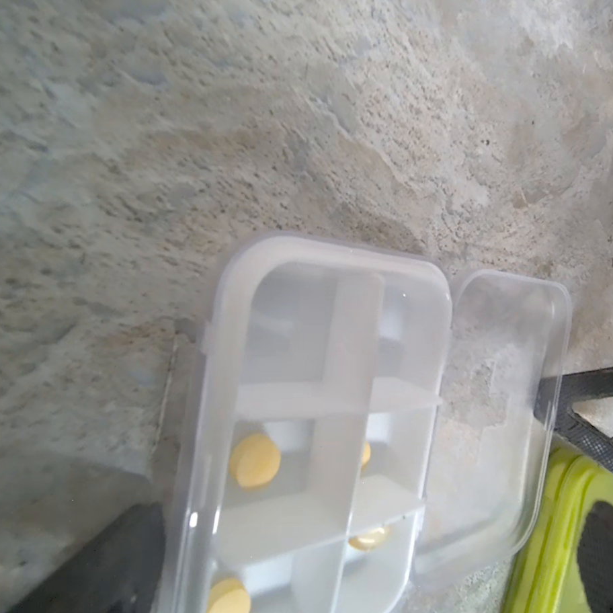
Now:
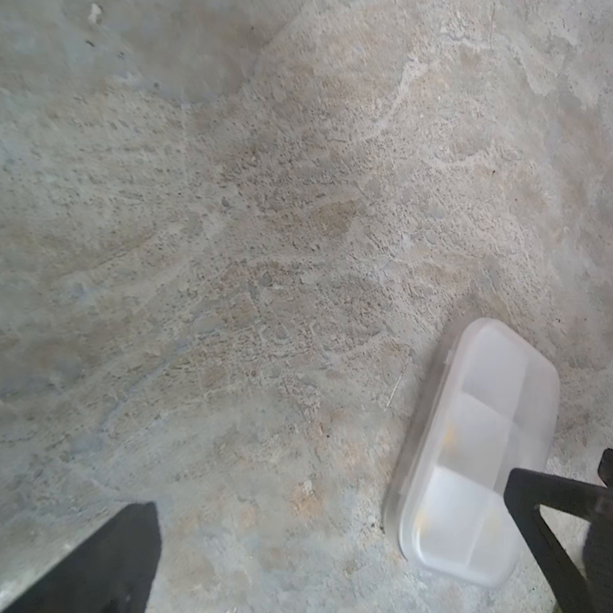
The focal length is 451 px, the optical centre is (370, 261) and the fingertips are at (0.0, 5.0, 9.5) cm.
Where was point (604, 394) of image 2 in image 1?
[572, 223]
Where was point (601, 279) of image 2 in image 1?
[554, 43]
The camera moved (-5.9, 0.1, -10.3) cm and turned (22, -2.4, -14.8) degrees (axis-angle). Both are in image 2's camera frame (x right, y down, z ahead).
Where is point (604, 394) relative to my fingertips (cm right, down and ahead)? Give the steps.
In image 1: (572, 223)
Lens distortion: small, but non-square pixels can throw off triangulation
Depth by eye: about 26.9 cm
Right of the camera: about 14.0 cm
Down from the camera: about 7.4 cm
Offset = (right, down, depth) - fingertips = (14.0, 7.4, 26.9) - (0.0, 5.0, 9.5) = (14.0, 2.4, 17.4) cm
Would closing now pinch that exact spot? no
